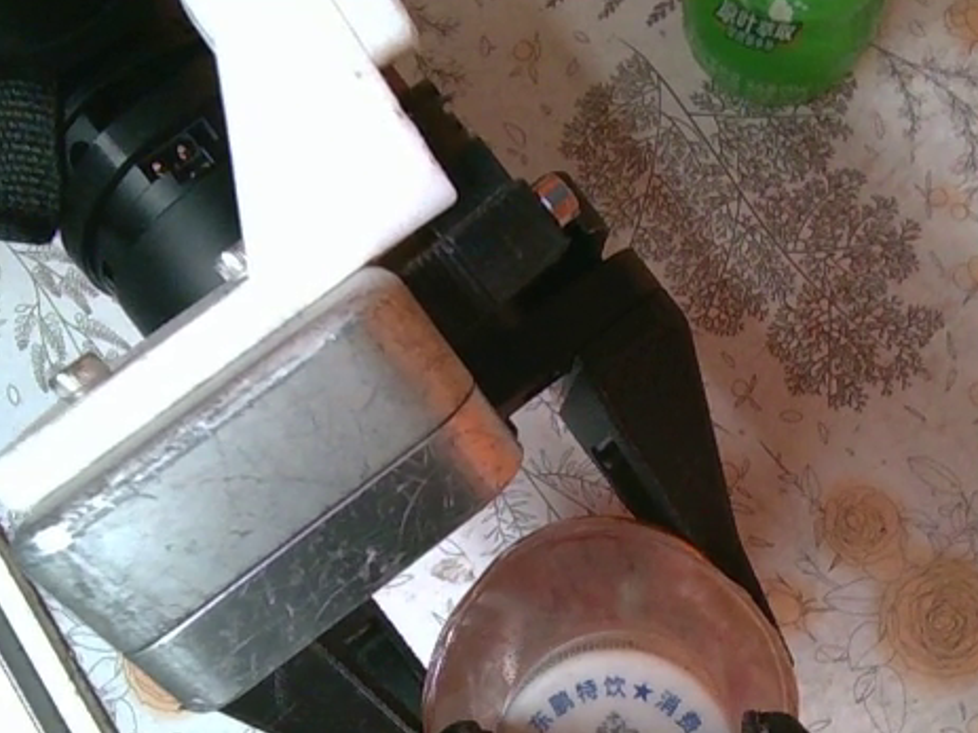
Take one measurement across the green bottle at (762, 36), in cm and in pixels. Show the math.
Actual span ≈ 6.0 cm
Opposite edges: (687, 36), (871, 36)
Span in pixels = 871 - 687 = 184 px
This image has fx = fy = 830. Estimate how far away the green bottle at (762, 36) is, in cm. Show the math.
Depth = focal length × actual span / span in pixels = 830 × 6.0 / 184 = 27.1 cm
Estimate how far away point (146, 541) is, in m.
0.069
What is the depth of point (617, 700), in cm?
9.3
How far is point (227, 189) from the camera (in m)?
0.137
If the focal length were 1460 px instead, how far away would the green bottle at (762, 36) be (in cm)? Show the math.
Depth = focal length × actual span / span in pixels = 1460 × 6.0 / 184 = 47.6 cm
